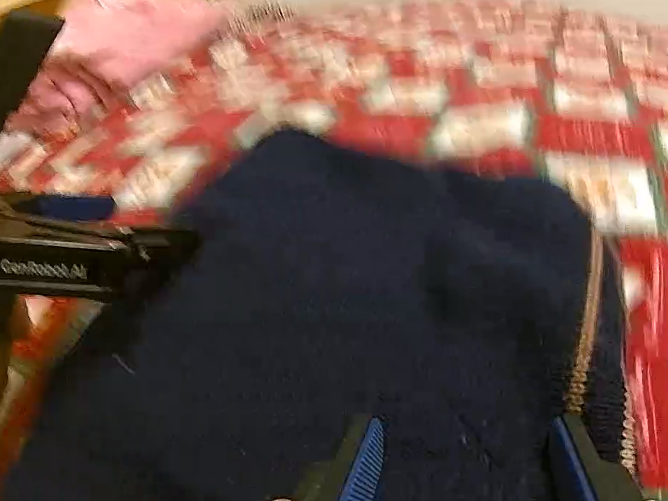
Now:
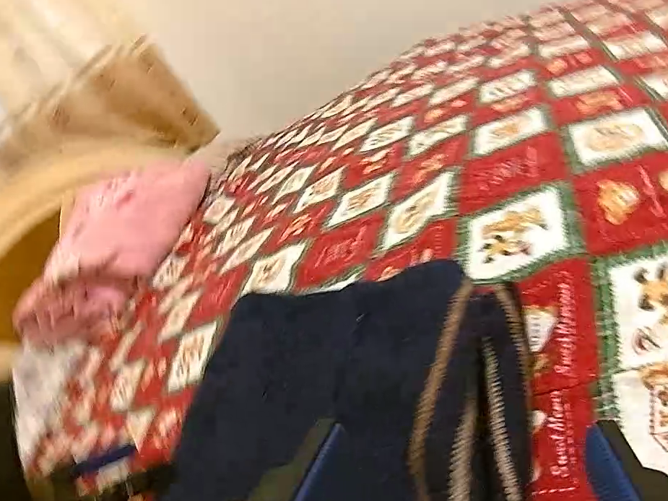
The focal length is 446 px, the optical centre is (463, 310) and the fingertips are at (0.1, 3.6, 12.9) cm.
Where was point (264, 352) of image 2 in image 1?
[301, 189]
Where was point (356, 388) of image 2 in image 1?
[452, 278]
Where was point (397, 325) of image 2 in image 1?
[508, 233]
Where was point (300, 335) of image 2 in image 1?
[361, 193]
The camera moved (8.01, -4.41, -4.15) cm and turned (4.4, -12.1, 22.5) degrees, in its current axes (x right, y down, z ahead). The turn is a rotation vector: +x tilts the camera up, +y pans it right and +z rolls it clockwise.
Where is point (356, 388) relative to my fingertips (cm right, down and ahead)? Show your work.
Match in image 1: (452, 278)
Lens distortion: small
Corrected for the turn = (452, 278) rotated by (-4.4, 12.1, -22.5) degrees = (540, 300)
Parallax in x = 540 - 356 = 184 px
Pixels from centre = 540 - 463 = 77 px
Depth = (focal length · move right - pixels from centre · move ahead) / parallax = (446 · 8.01 - 77 · (-4.15)) / 184 = (3572.46 - (-319.55)) / 184 = 3892.01 / 184 = 21.2 cm
Right of the camera ≈ -5.2 cm
Down from the camera ≈ 3.8 cm
Offset = (right, down, depth) - fingertips = (-5.2, 3.8, 21.2) - (0.1, 3.6, 12.9) = (-5.3, 0.2, 8.3) cm
Between the fingers? no
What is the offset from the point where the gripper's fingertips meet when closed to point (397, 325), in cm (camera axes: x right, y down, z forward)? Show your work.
Match in image 1: (508, 233)
Lens distortion: small
Corrected for the turn = (508, 233) rotated by (-4.4, 12.1, -22.5) degrees = (575, 235)
Parallax in x = 575 - 397 = 178 px
Pixels from centre = 575 - 463 = 112 px
Depth = (focal length · move right - pixels from centre · move ahead) / parallax = (446 · 8.01 - 112 · (-4.15)) / 178 = (3572.46 - (-464.8)) / 178 = 4037.26 / 178 = 22.7 cm
Right of the camera = (x - centre x) · depth / focal length = (397 - 463) · 22.7 / 446 = -3.4 cm
Down from the camera = (y - centre y) · depth / focal length = (325 - 310) · 22.7 / 446 = 0.8 cm
Offset = (right, down, depth) - fingertips = (-3.4, 0.8, 22.7) - (0.1, 3.6, 12.9) = (-3.5, -2.8, 9.8) cm
Between the fingers? no
